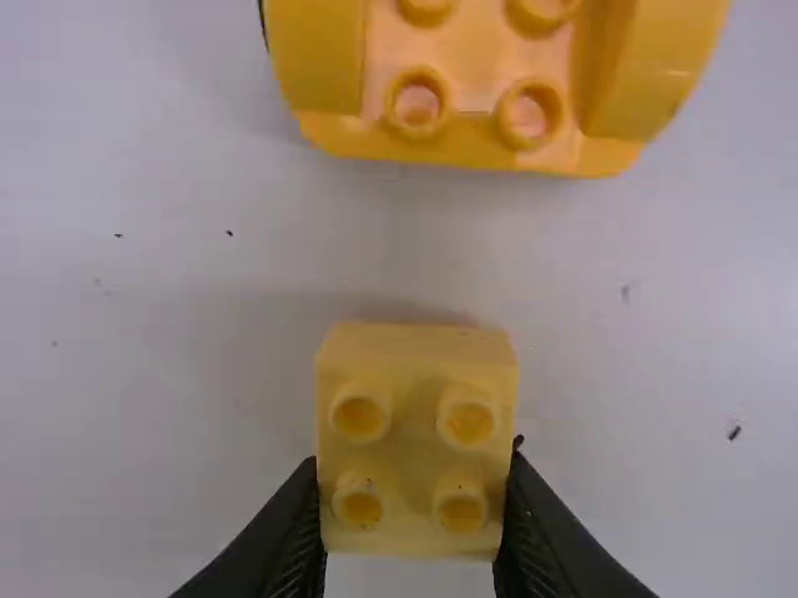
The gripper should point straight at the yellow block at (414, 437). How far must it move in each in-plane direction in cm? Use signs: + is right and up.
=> [+0.0, +1.8]
